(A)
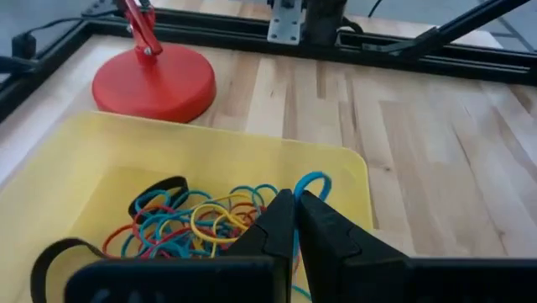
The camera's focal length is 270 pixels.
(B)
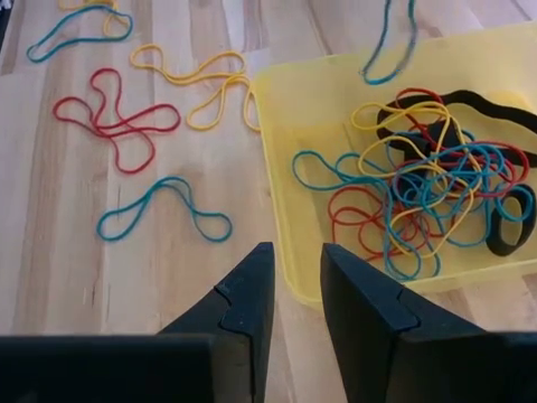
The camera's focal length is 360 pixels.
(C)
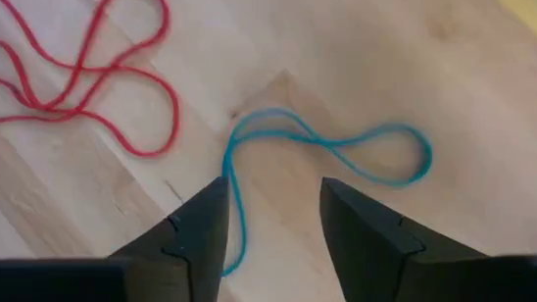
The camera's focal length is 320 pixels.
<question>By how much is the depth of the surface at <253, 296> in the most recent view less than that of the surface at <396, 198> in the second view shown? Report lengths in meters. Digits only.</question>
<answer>0.129</answer>
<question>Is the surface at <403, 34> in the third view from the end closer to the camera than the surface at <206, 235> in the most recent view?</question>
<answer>No</answer>
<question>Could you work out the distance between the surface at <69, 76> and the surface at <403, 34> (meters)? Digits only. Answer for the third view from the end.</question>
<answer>0.547</answer>
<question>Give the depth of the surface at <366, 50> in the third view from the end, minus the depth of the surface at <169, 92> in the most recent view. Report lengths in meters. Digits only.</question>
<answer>0.278</answer>
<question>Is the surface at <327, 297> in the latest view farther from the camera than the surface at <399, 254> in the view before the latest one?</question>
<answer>No</answer>
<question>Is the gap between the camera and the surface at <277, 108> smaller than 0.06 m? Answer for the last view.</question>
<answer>No</answer>
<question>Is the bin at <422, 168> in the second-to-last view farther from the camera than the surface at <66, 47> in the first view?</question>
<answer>No</answer>
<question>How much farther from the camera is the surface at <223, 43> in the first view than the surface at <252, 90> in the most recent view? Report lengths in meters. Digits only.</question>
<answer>0.289</answer>
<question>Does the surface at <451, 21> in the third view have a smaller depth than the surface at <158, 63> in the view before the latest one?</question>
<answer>Yes</answer>
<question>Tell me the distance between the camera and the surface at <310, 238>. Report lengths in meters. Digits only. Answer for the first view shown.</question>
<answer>0.081</answer>
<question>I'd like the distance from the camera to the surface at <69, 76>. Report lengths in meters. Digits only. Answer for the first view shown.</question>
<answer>0.361</answer>
